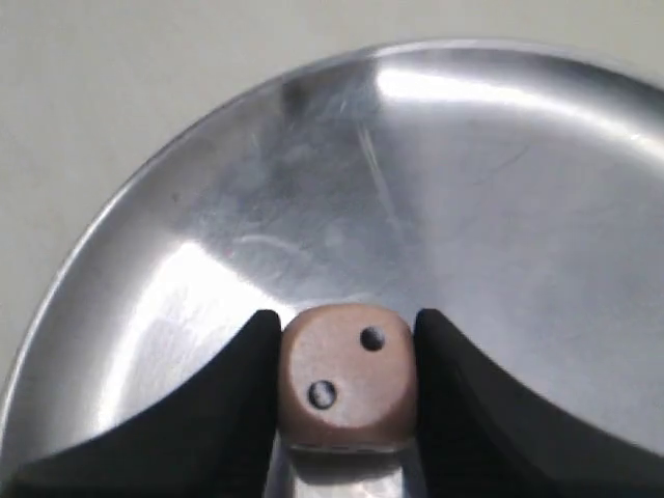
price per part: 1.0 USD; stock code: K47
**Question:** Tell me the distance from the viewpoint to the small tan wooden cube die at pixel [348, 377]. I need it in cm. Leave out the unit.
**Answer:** 9.5

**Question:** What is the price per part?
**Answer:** The price per part is 1.0 USD.

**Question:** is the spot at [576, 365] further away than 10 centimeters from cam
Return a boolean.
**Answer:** true

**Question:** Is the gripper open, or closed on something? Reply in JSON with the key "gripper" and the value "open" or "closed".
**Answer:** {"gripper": "closed"}

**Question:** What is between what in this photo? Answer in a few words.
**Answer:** A die between two black gripper fingers

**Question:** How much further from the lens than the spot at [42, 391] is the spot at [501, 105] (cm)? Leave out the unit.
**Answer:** 5.3

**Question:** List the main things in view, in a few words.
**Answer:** die, shiny metal plate, black gripper fingers, pale surface

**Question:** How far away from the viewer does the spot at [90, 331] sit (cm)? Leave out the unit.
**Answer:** 15.4

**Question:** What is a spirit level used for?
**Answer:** A spirit level is used to check whether a surface is perfectly horizontal or vertical.

